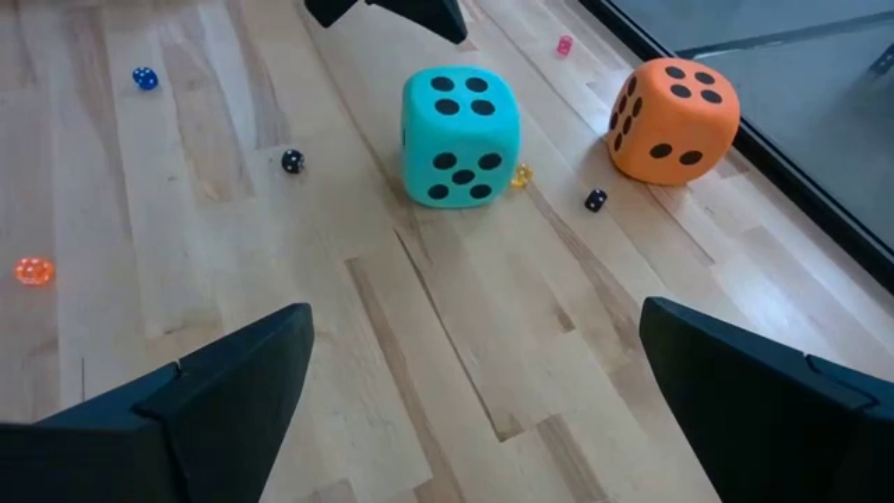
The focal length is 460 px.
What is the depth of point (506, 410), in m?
0.28
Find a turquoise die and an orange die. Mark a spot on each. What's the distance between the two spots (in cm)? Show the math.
Turquoise die: pixel (461, 127), depth ≈ 29.9 cm
Orange die: pixel (675, 112), depth ≈ 35.3 cm
Difference in the image plane ≈ 17.1 cm
Depth difference = 35.3 - 29.9 = 5.4 cm
Straight-line distance = √(difference in the image plane² + depth difference²) = √(17.1² + 5.4²) = 17.9 cm
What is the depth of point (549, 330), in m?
0.32
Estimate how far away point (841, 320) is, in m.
0.35
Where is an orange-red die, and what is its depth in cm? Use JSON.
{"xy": [35, 270], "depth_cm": 28.8}
